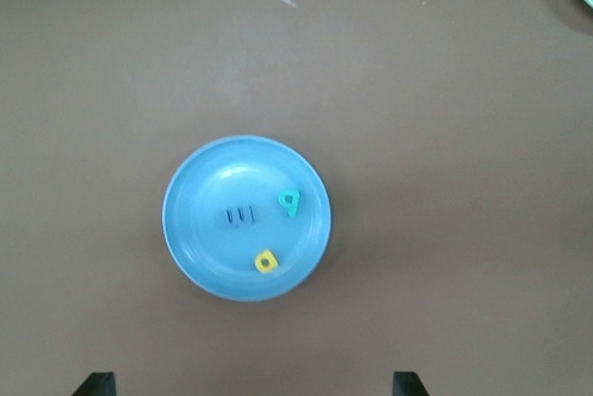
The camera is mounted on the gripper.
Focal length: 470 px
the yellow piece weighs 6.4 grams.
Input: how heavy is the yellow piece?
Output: 6.4 grams
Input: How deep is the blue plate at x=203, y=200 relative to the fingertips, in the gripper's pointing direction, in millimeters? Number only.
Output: 406
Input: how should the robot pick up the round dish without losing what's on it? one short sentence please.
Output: grip it by the rim and keep it level so the little pieces don't slide off.
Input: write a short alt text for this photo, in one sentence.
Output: a blue plate with a green and a yellow letter-shaped piece on it, seen from above on a plain brownish surface.
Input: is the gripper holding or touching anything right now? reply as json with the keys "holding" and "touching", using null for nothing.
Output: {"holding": null, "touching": null}
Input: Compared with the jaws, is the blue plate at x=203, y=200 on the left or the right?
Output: left
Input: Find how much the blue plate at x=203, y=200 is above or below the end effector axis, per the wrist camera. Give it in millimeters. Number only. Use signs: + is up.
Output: 33
